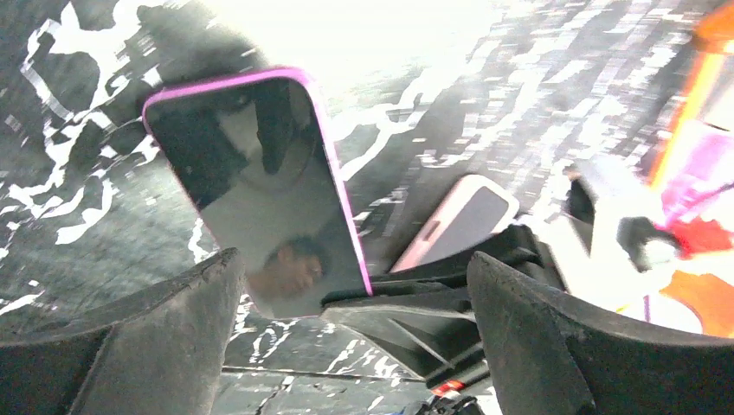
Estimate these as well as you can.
**Question:** How far left/right must the TCP travel to sit in line with the phone at [233, 125] (centimeters)?
**Answer:** 4.7 to the left

**Question:** What is the remaining forward travel for the fingers to reach the phone at [233, 125] (centimeters)?
**Answer:** 3.7

